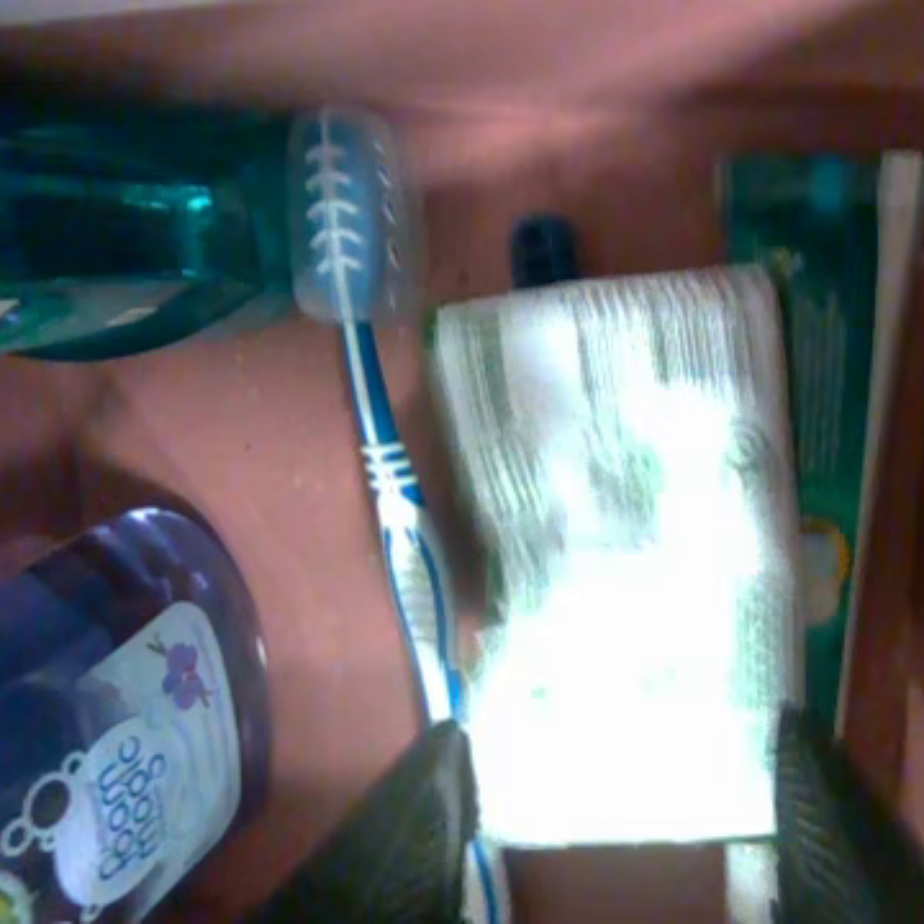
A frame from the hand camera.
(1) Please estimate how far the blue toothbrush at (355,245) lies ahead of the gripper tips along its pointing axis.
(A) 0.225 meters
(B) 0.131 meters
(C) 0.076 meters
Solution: (C)
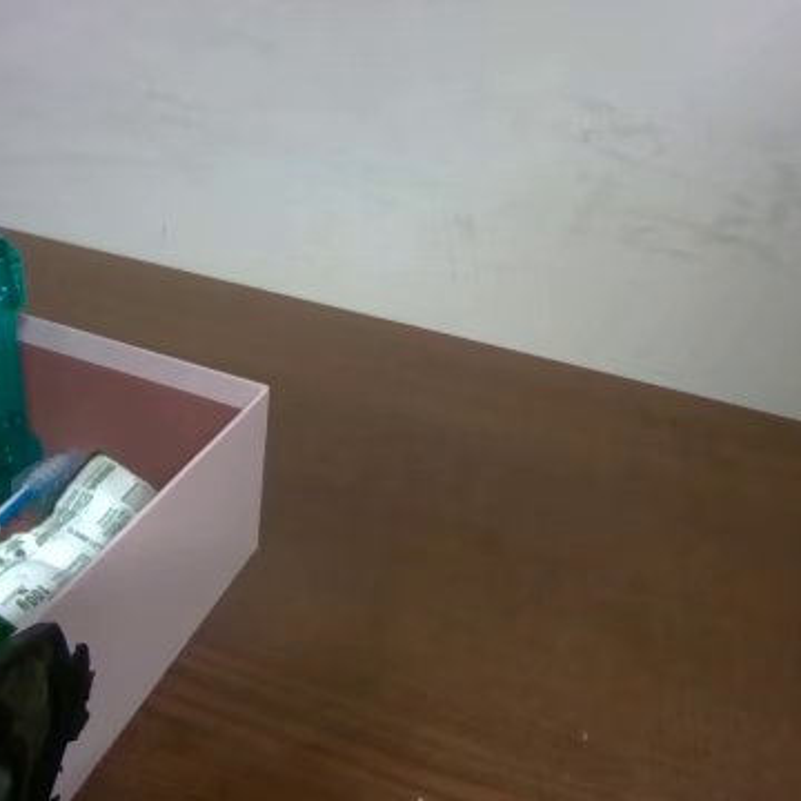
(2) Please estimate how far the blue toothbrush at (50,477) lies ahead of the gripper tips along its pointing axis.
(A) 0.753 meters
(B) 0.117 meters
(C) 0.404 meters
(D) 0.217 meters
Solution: (D)
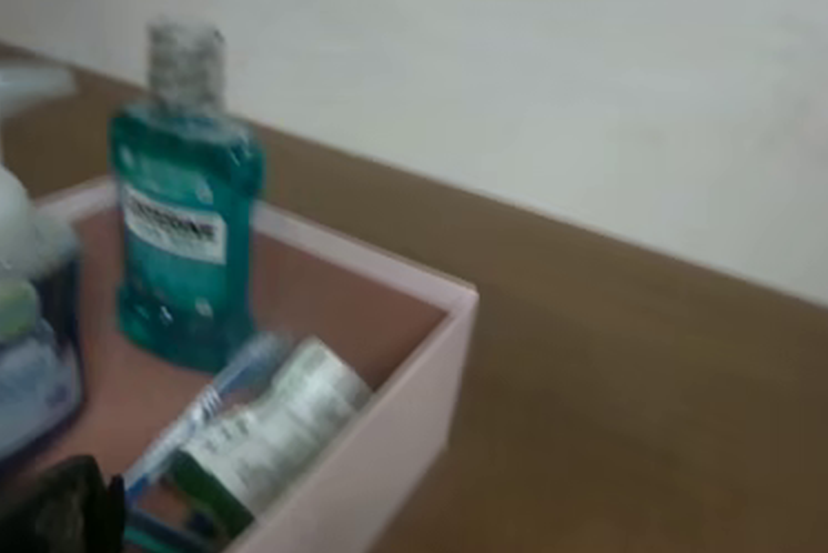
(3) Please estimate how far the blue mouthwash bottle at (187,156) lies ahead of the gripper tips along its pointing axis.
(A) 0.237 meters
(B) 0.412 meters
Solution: (A)
